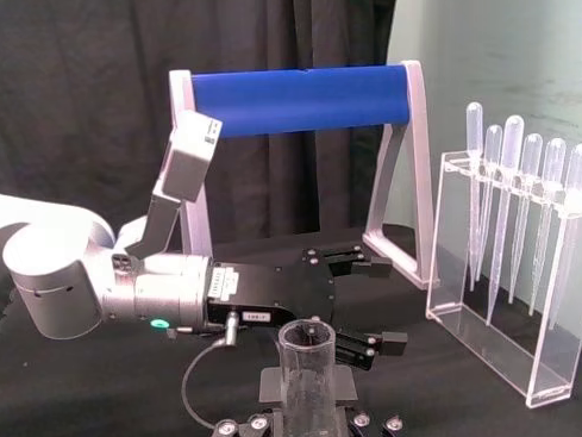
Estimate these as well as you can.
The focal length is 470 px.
Prompt: Compared with the surface at (517, 418), is the surface at (152, 81) closer to the camera? Yes or no?
Response: No.

Prompt: What's the 3D distance the surface at (505, 161) to the surface at (570, 225)? Measure in cm. No need to be exact. Write numbers in words.
Response: Nine centimetres.

Prompt: Hey, which is nearer the camera, the surface at (60, 145) or the surface at (500, 343)?
Response: The surface at (500, 343).

Prompt: The surface at (505, 161) — depth? Measure in cm. No need to be exact. Write numbers in words.
Response: Forty-three centimetres.

Prompt: Tell me which of the surface at (570, 225) and the surface at (342, 82) is more distant from the lens.
Response: The surface at (342, 82).

